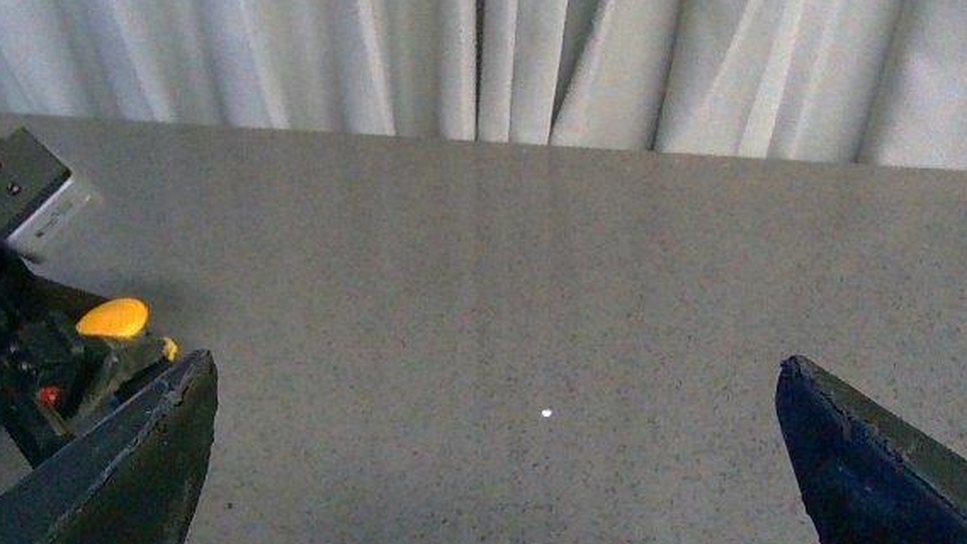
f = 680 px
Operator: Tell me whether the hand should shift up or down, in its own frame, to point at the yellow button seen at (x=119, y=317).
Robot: down
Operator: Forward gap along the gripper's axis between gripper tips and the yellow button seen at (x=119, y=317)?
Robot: 211 millimetres
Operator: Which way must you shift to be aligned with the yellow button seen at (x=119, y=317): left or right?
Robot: left
